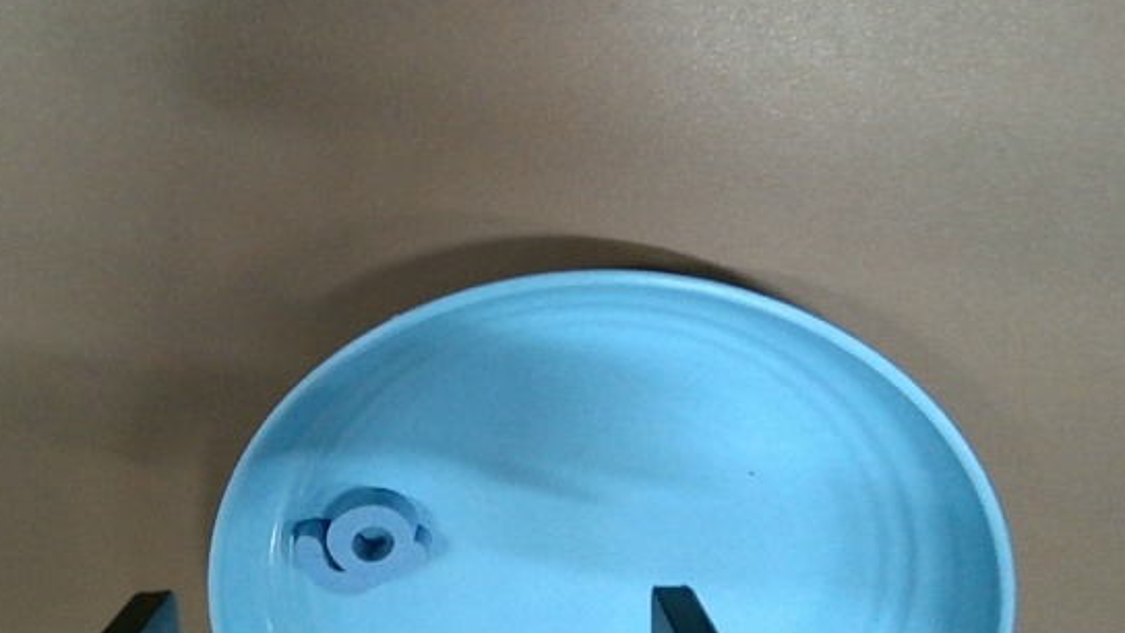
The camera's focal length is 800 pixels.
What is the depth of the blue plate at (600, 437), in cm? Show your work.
True span ≈ 18.4 cm
Edge pixels: (212, 601), (978, 466)
Apparent span = √((978 − 212)² + (601 − 466)²) = 778 px
Distance from the camera = focal length × true span ÷ apparent span = 800 × 18.4 ÷ 778 = 18.9 cm
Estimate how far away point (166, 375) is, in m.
0.211
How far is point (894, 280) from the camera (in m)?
0.186
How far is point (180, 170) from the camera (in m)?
0.191
